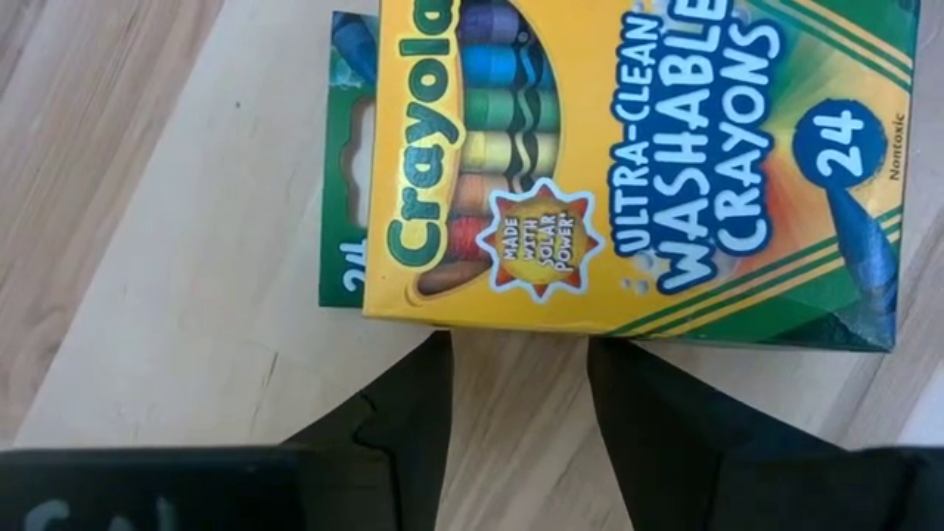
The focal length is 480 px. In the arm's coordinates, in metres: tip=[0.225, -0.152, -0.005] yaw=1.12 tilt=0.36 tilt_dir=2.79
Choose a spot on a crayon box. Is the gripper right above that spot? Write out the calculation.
Crayon box: at (620, 148)
Spot straight below the gripper: (518, 346)
Error right in the picture ≈ 0.016 m
Error up in the picture ≈ 0.039 m
Picture right, in the arm's axes = (cos(yaw), sin(yaw)) = (cos(1.12), sin(1.12)) = (0.436, 0.900)
Picture up, in the arm's axes = (-sin(yaw), cos(yaw)) = (-0.900, 0.436)
Move = error right · picture right + error up · picture up = 0.016 · (0.436, 0.900) + 0.039 · (-0.900, 0.436) = (-0.028, 0.031) m
Goal = tip + move = (0.225, -0.152) + (-0.028, 0.031) = (0.197, -0.121) m
Length of the move = √((-0.028)² + 0.031²) = 0.042 m
Lined up (within 0.02 m)? 0.042 ≥ 0.02, so no
